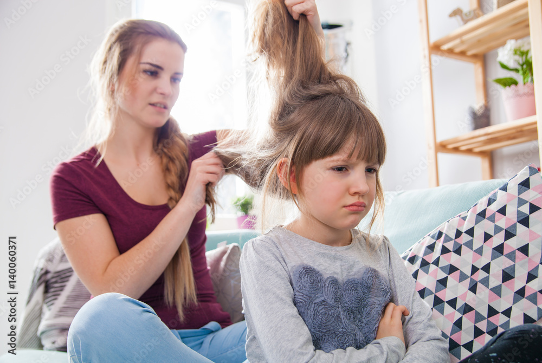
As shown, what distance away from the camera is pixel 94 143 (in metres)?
1.25

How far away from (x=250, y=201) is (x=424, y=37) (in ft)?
4.31

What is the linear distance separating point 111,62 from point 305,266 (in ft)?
2.69

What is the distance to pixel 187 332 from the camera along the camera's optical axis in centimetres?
98

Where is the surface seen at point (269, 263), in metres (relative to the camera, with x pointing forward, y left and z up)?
(0.68, 0.00, -0.14)

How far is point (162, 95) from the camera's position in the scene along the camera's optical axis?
43.9 inches

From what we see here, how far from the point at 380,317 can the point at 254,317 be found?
217mm

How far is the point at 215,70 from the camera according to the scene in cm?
293

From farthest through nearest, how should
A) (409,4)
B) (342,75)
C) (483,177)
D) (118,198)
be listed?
(409,4) → (483,177) → (118,198) → (342,75)

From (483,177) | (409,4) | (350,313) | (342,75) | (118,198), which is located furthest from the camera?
(409,4)

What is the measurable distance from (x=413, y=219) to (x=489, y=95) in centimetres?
132

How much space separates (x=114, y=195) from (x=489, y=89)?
1873 mm

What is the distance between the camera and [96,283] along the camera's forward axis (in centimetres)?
98

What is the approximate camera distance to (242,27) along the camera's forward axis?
3008mm

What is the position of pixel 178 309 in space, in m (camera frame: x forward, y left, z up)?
(1.02, 0.24, -0.32)

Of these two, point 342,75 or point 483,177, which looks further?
point 483,177

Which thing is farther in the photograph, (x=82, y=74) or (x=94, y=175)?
(x=82, y=74)

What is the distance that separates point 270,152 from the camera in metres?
0.83

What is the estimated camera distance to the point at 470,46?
79.2 inches

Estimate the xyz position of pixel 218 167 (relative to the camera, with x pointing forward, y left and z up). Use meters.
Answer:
(1.02, 0.13, 0.04)

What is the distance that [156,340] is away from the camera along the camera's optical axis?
0.65 meters

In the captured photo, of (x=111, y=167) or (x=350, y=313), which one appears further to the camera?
(x=111, y=167)

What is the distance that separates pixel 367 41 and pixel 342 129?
241cm
